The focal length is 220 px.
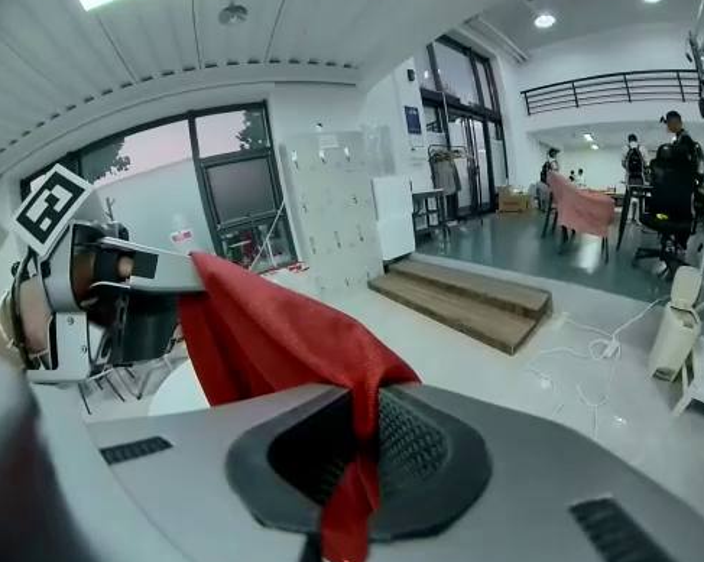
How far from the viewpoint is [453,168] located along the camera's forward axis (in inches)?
119.44

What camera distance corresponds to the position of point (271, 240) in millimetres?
2726

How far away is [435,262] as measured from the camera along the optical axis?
7.707 feet

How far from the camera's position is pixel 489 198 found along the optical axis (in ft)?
14.423

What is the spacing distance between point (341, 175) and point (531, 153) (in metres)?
6.195

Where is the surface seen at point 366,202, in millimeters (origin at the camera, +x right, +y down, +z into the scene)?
(155, -871, 2333)

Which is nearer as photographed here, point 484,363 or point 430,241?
point 484,363

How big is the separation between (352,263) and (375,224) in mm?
528

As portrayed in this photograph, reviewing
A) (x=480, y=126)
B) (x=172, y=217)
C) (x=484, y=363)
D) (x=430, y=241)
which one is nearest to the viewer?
(x=484, y=363)

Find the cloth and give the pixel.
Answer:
(272, 334)

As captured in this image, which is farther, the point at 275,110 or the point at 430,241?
the point at 430,241

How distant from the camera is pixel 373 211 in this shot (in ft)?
7.871

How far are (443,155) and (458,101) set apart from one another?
186.1 centimetres

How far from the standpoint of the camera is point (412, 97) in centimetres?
268.7

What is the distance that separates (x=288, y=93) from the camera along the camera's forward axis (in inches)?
80.11

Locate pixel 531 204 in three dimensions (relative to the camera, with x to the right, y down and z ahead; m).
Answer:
(4.219, -1.800, 4.022)

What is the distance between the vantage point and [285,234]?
109.48 inches

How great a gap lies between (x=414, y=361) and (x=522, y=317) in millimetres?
843
